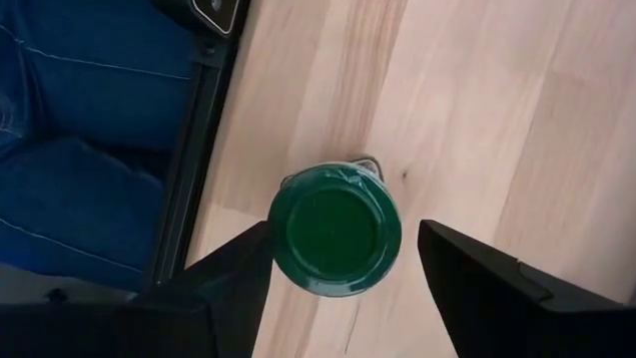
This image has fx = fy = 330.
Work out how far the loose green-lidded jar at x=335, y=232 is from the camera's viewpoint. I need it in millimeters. 99
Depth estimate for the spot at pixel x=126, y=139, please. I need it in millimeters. 336
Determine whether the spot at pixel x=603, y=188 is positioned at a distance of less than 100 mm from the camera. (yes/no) no
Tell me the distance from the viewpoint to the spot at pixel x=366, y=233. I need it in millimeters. 98
